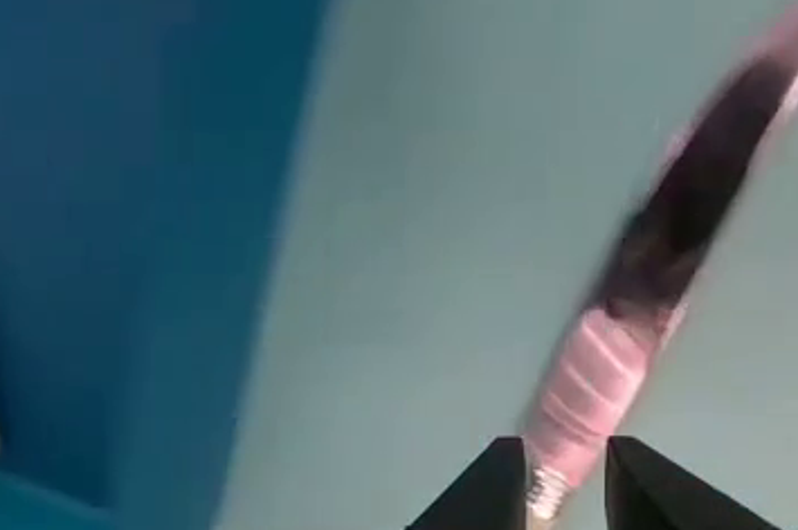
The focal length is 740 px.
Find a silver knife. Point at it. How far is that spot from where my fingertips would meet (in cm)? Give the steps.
Where the fingertips would meet: at (582, 474), depth ≈ 10.9 cm
Silver knife: at (632, 311), depth ≈ 16.8 cm
Ahead = object depth - fingertip depth = 16.8 - 10.9 = 5.9 cm
Right of the fingertips ≈ 1.7 cm
Down from the fingertips ≈ -2.7 cm
Total distance = √(ahead² + right² + down²) = √(5.9² + 1.7² + (-2.7)²) = 6.7 cm
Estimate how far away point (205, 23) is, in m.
0.158
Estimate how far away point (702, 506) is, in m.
0.082
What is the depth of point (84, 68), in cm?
16.6
